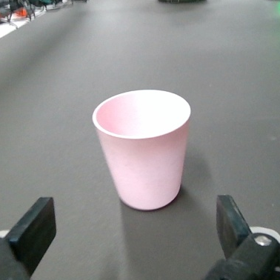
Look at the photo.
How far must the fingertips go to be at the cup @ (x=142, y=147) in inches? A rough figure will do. roughly 2 in
